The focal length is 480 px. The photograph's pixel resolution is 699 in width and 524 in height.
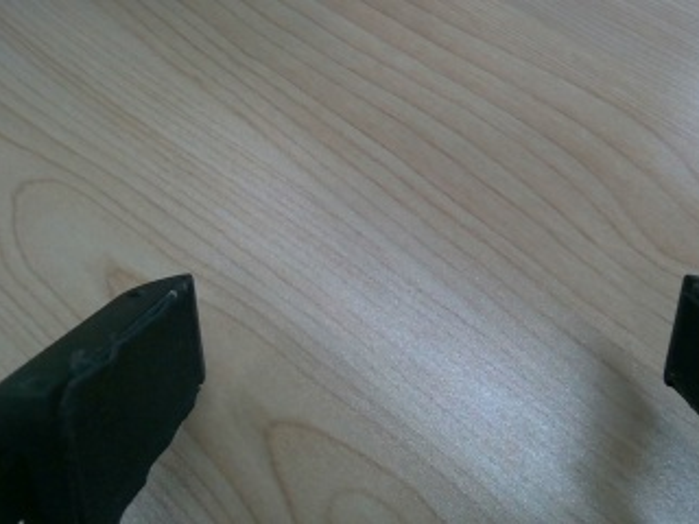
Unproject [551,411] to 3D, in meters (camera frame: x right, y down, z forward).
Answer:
(0.044, 0.033, 0.099)

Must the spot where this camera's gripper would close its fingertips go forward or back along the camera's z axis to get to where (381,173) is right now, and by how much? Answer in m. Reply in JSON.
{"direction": "forward", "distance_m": 0.021}

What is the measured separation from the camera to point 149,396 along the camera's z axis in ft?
0.246

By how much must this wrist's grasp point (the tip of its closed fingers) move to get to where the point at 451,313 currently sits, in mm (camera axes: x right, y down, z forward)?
(6, 4, 0)

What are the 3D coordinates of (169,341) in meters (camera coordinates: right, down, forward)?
(-0.029, 0.013, 0.080)

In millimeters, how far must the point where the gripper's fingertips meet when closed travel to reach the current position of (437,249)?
15

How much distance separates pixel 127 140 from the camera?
14.4 cm

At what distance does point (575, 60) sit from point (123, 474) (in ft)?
0.536

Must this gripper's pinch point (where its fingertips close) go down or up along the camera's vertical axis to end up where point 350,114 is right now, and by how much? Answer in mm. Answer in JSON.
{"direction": "up", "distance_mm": 53}

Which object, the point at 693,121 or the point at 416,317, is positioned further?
the point at 693,121

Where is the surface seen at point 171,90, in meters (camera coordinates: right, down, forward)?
(-0.055, -0.054, 0.154)

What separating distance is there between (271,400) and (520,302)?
0.062 meters

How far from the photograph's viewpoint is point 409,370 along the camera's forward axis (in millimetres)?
106

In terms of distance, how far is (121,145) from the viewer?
0.144 m

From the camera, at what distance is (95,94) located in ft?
0.507

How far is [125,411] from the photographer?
6.9cm

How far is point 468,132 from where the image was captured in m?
0.137

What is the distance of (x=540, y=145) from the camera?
13.3 cm

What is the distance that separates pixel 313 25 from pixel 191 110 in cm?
5.3

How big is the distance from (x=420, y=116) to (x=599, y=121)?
0.177 ft

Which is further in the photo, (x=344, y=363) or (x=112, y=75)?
(x=112, y=75)

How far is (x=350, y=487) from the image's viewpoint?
0.096 m

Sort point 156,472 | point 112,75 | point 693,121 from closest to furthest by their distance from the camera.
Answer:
point 156,472, point 693,121, point 112,75

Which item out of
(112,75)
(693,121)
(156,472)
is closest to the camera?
(156,472)

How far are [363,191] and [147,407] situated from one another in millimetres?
78

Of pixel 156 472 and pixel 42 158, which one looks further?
pixel 42 158

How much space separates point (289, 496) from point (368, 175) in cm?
8.2
